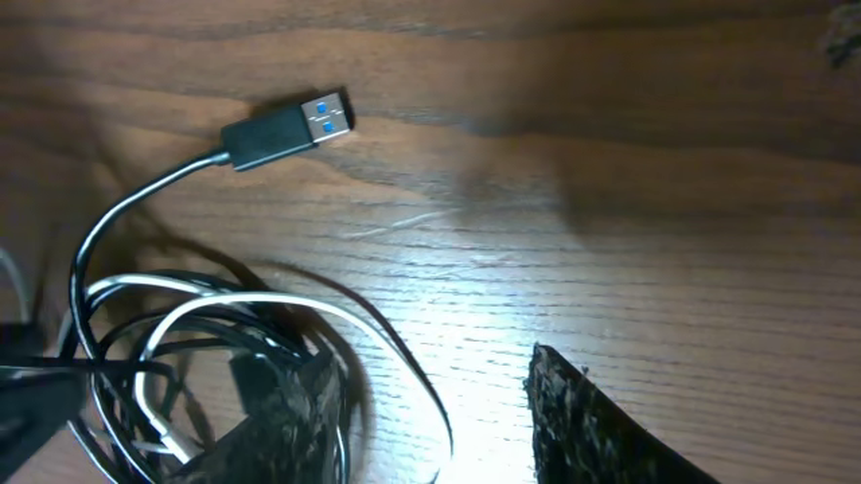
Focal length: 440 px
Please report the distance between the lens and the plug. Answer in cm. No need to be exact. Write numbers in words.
Fourteen centimetres
